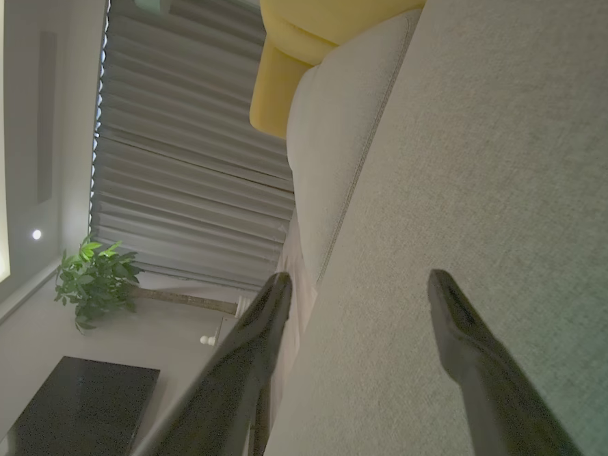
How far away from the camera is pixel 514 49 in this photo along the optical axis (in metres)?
0.171

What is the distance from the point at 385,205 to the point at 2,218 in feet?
11.871

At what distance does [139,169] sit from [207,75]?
1162 mm

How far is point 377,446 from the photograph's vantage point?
0.652ft

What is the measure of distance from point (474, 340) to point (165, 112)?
12.674ft

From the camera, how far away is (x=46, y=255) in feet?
12.206

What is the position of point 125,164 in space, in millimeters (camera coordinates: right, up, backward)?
(-1753, 621, -3681)

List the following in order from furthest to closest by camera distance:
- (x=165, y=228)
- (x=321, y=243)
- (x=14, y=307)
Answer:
(x=165, y=228), (x=14, y=307), (x=321, y=243)

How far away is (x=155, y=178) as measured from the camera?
3.737 meters

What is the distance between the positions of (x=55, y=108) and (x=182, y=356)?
247.1 centimetres

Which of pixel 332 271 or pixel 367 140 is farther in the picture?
pixel 367 140

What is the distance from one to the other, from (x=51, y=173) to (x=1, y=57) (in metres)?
1.199

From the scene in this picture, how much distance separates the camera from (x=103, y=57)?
131.21 inches

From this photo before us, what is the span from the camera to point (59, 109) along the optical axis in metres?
3.398

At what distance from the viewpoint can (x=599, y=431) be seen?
89 millimetres

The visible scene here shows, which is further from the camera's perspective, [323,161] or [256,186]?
[256,186]

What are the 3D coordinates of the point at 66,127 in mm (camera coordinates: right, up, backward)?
(-2178, 922, -3490)

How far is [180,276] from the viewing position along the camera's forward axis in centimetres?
414.6

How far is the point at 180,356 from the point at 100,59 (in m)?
2.727

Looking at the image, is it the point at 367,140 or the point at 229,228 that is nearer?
the point at 367,140

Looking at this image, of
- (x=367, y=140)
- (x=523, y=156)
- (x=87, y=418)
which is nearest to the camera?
(x=523, y=156)

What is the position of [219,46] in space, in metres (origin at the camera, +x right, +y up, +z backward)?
(-0.748, 1.649, -3.323)

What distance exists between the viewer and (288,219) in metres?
3.913
